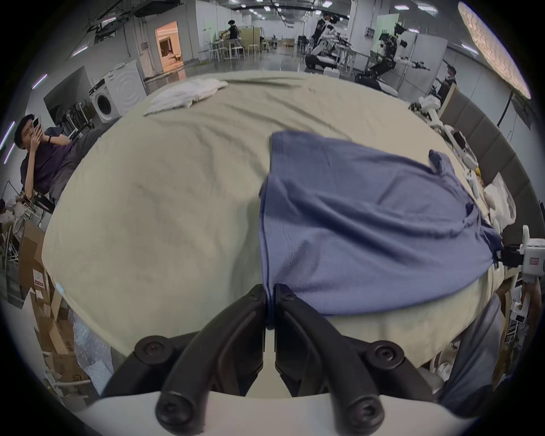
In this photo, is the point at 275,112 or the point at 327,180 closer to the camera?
the point at 327,180

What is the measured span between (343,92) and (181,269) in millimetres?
743

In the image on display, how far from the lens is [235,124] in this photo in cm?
29.5

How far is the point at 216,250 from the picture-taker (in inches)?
6.84

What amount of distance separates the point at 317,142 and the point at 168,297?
32.5cm

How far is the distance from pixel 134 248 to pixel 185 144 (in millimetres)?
215

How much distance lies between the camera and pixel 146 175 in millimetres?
230

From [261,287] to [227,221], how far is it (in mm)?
109

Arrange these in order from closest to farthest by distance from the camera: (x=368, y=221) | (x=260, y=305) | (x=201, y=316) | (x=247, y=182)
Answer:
(x=260, y=305) < (x=201, y=316) < (x=368, y=221) < (x=247, y=182)

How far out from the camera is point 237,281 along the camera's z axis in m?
0.159

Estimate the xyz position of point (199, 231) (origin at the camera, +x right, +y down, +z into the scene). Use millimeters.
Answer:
(-89, 16, 184)

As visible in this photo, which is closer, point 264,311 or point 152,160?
point 264,311

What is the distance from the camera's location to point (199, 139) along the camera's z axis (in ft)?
0.896

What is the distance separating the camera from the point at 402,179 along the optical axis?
0.234 meters

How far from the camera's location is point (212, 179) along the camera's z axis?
222 mm

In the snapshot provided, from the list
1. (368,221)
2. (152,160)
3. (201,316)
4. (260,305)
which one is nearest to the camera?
(260,305)

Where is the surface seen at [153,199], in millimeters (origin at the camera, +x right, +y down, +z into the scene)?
(-185, -29, 205)

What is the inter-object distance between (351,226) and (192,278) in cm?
19.3

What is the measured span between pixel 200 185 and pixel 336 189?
0.649 feet

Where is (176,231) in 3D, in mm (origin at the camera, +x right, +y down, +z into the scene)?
(-124, 17, 183)

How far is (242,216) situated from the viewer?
195mm

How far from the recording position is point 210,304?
145 mm

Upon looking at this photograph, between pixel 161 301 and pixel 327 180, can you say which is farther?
pixel 327 180
